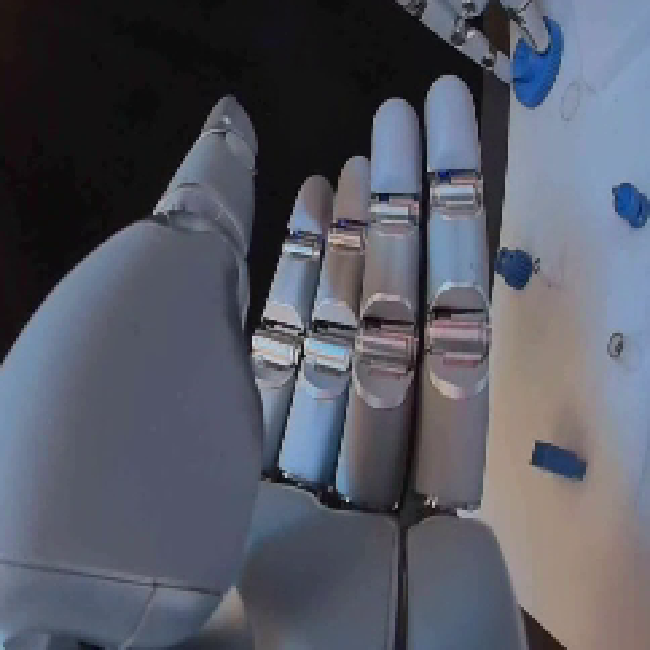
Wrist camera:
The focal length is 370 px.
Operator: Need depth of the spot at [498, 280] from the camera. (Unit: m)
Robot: Looks like 0.276 meters.
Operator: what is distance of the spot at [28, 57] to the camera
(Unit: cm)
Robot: Close to 55.5 centimeters.
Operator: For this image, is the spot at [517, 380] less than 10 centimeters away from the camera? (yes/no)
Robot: No.
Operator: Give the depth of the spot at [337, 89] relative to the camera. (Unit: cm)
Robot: About 62.6 centimeters.
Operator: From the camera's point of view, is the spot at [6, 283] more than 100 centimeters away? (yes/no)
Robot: No.
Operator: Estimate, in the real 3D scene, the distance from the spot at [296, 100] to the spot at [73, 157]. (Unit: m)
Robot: The distance is about 0.448 meters.
